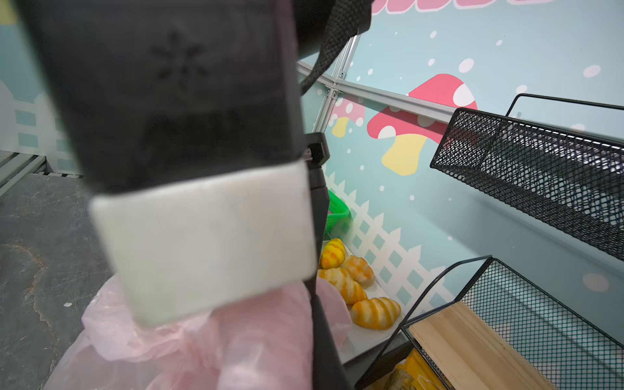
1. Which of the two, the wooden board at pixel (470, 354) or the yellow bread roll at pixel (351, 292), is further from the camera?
The yellow bread roll lies farther out.
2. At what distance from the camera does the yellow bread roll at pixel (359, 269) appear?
Looks like 52.7 cm.
